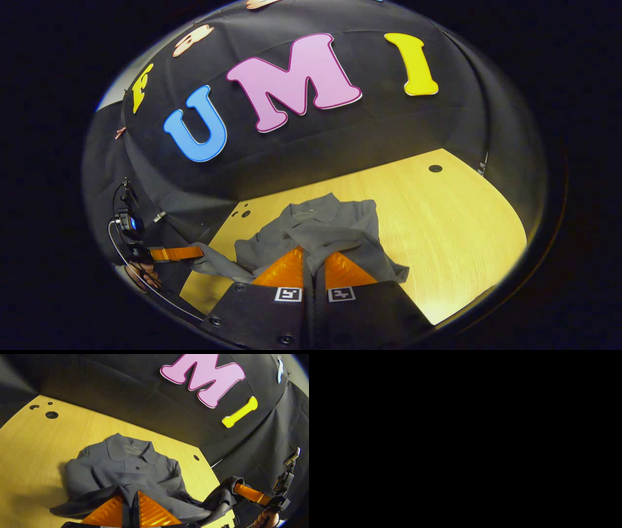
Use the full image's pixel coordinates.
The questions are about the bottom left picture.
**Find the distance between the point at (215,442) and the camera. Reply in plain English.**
Seen from the camera, the point at (215,442) lies at a depth of 0.884m.

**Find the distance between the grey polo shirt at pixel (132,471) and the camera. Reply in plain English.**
Seen from the camera, the grey polo shirt at pixel (132,471) lies at a depth of 0.397m.

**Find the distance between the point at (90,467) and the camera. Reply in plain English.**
Seen from the camera, the point at (90,467) lies at a depth of 0.303m.

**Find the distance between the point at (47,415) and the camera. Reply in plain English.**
Seen from the camera, the point at (47,415) lies at a depth of 0.348m.

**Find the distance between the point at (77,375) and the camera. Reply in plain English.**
Seen from the camera, the point at (77,375) lies at a depth of 0.355m.

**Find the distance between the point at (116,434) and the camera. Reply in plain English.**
Seen from the camera, the point at (116,434) lies at a depth of 0.497m.

